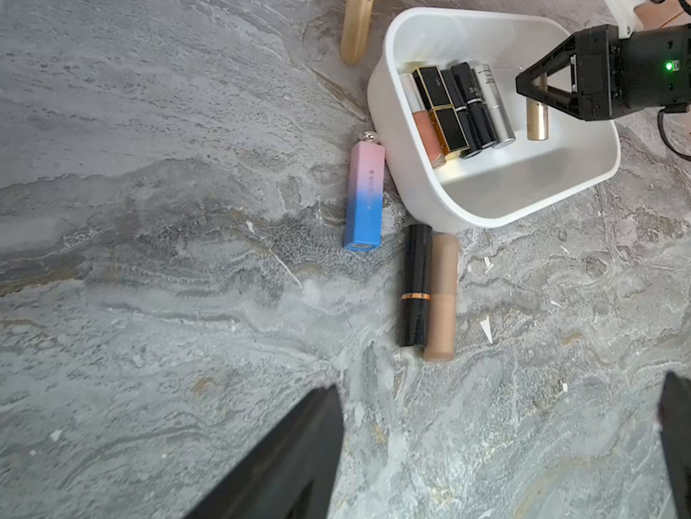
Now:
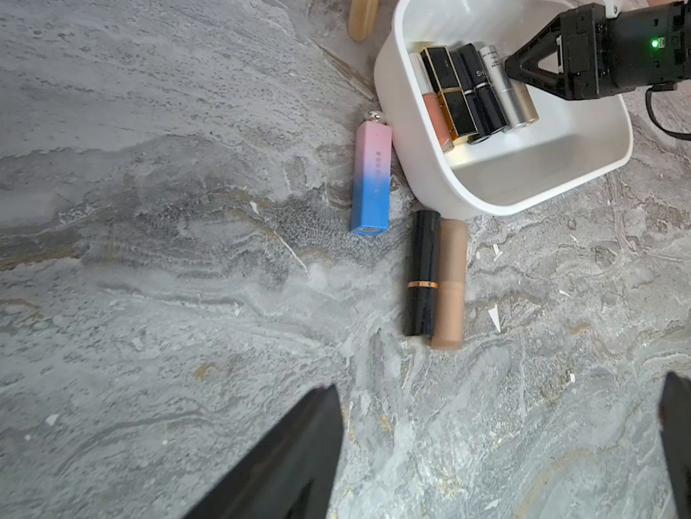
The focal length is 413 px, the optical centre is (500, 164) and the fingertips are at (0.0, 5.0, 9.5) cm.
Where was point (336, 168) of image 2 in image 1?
[329, 186]
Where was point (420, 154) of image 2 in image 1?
[411, 170]
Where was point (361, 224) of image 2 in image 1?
[353, 240]
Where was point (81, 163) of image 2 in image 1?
[85, 188]
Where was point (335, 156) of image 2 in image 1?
[329, 175]
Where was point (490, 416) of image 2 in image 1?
[482, 426]
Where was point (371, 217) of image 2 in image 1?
[364, 233]
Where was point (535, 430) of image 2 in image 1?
[528, 440]
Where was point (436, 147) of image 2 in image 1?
[426, 163]
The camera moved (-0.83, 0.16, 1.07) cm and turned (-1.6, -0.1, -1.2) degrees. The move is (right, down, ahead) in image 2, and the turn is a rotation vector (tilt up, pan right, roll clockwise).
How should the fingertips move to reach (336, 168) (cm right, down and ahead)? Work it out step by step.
Same point in image 1: (329, 186)
Lens distortion: small
Corrected for the turn = (329, 186) rotated by (1.6, 0.1, 1.2) degrees = (330, 171)
Disparity in x = 330 - 336 = -6 px, too small to triangulate
Depth by eye ≈ 27.4 cm
Right of the camera = (x - centre x) * depth / focal length = (336 - 500) * 27.4 / 413 = -10.9 cm
Down from the camera = (y - centre y) * depth / focal length = (168 - 164) * 27.4 / 413 = 0.3 cm
Offset = (right, down, depth) - fingertips = (-10.9, 0.3, 27.4) - (0.0, 5.0, 9.5) = (-10.9, -4.7, 17.9) cm
Between the fingers? no
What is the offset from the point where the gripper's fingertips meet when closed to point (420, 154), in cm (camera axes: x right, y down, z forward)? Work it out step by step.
Same point in image 1: (411, 170)
Lens distortion: small
Corrected for the turn = (411, 170) rotated by (1.6, 0.1, 1.2) degrees = (412, 157)
Disparity in x = 412 - 420 = -8 px, too small to triangulate
Depth by eye ≈ 26.4 cm
Right of the camera = (x - centre x) * depth / focal length = (420 - 500) * 26.4 / 413 = -5.1 cm
Down from the camera = (y - centre y) * depth / focal length = (154 - 164) * 26.4 / 413 = -0.6 cm
Offset = (right, down, depth) - fingertips = (-5.1, -0.6, 26.4) - (0.0, 5.0, 9.5) = (-5.1, -5.6, 16.9) cm
Between the fingers? no
